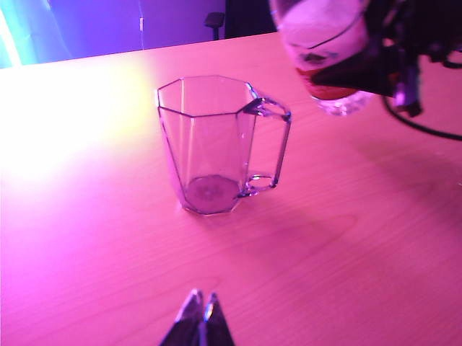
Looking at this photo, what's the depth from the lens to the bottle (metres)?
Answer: 0.270 metres
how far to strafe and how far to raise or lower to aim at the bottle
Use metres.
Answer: right: 0.078 metres, then up: 0.050 metres
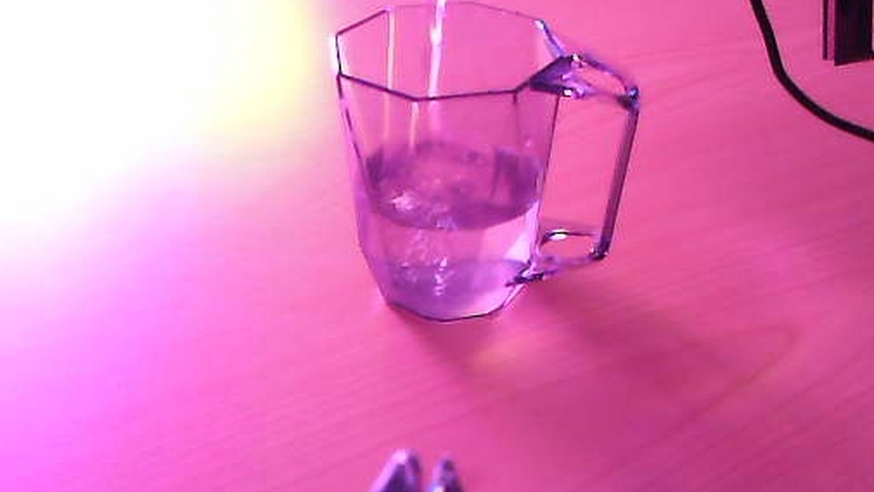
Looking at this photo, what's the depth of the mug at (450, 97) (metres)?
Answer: 0.240 metres
